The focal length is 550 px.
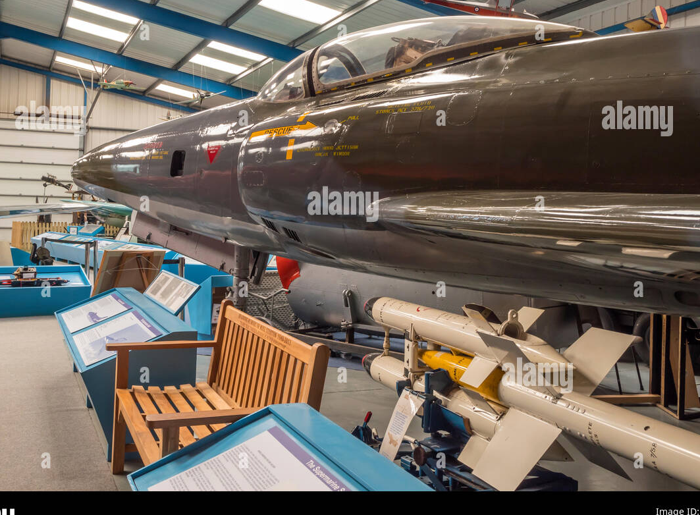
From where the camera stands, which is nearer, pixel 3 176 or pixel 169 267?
pixel 169 267

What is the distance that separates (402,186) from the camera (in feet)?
8.99

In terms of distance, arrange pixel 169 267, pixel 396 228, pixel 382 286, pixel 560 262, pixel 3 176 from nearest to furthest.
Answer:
pixel 560 262 < pixel 396 228 < pixel 382 286 < pixel 169 267 < pixel 3 176

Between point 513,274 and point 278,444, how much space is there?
129 cm

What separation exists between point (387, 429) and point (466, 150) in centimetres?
260

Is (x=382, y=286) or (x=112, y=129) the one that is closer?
(x=382, y=286)

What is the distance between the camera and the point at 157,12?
1513cm

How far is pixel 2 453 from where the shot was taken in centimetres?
413

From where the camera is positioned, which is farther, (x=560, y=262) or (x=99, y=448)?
(x=99, y=448)

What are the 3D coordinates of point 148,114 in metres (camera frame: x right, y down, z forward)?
(-11.41, -8.12, 30.63)

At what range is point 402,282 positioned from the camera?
6914 mm

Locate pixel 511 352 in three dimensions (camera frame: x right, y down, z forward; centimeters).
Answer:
(109, 64, 375)

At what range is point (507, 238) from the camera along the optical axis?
211cm

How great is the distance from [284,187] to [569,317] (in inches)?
180

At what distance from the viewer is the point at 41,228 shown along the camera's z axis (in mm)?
21660

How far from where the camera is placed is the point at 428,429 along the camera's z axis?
14.1 ft

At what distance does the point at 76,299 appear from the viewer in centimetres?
970

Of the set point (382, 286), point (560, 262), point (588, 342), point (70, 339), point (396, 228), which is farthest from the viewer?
point (382, 286)

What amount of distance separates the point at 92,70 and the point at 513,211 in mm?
29867

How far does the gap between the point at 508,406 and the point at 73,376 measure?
4.82 meters

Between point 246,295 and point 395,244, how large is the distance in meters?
1.89

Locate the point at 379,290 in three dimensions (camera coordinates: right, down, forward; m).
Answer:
(0.39, 0.42, 7.20)

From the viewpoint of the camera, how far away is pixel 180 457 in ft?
7.13
